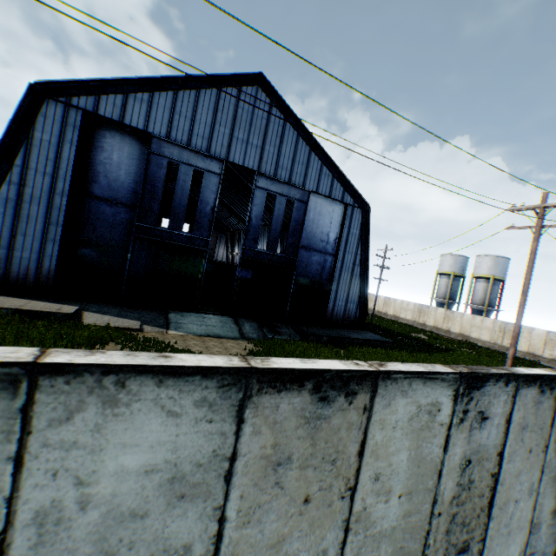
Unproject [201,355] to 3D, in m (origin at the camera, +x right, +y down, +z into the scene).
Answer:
(-0.54, 0.55, 1.97)

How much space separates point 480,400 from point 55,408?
158 inches

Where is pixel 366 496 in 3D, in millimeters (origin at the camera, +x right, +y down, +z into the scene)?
(815, 2019, 2568)

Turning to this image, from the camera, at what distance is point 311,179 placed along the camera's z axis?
71.9 ft

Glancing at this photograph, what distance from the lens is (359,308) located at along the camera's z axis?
997 inches

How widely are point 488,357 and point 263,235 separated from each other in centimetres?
3337

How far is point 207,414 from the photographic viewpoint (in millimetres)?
1841

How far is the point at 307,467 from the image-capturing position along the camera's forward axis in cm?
224

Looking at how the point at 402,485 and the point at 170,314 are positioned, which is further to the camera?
the point at 170,314

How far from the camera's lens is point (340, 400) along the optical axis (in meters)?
2.32

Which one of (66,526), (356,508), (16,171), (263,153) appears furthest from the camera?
(263,153)

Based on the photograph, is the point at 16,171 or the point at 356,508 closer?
the point at 356,508

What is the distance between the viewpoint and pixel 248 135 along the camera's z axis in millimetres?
19484

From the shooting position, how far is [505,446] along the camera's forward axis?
357 cm

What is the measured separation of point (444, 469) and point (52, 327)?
1454cm

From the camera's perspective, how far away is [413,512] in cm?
289

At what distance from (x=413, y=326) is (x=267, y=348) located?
34.0 metres

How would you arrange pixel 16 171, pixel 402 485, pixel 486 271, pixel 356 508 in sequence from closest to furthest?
1. pixel 356 508
2. pixel 402 485
3. pixel 16 171
4. pixel 486 271

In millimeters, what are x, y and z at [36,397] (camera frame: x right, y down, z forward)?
(-1254, 619, 1440)

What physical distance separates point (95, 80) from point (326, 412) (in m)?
20.5

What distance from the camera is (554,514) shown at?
177 inches

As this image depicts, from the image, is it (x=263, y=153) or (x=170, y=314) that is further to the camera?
(x=263, y=153)

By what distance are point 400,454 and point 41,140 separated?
67.2 ft
